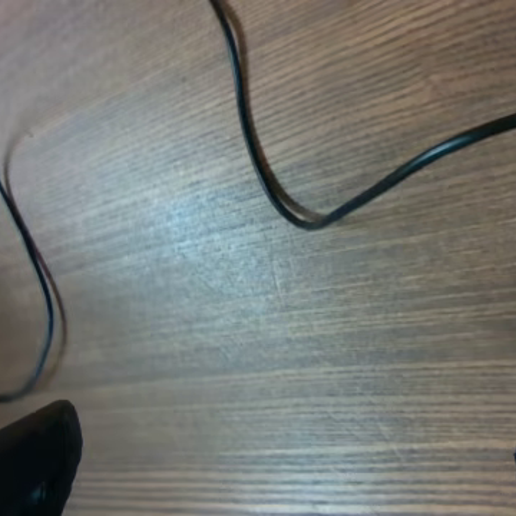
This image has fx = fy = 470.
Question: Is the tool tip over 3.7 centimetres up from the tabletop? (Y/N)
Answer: Y

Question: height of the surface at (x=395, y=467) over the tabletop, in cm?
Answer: It's 0.0 centimetres up.

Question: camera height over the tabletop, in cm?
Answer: The camera is at 17.2 centimetres.

